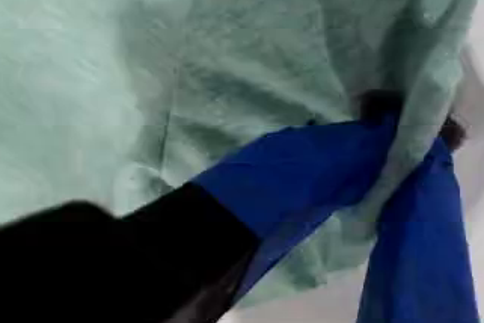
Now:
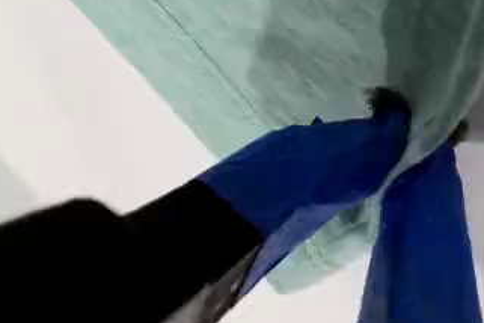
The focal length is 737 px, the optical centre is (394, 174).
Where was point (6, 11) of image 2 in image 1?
out of view
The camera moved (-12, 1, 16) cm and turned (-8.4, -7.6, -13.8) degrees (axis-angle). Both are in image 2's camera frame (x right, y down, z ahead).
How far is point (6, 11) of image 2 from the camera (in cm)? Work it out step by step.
Same point in image 1: out of view, so can't triangulate
Estimated depth ≈ 20.4 cm
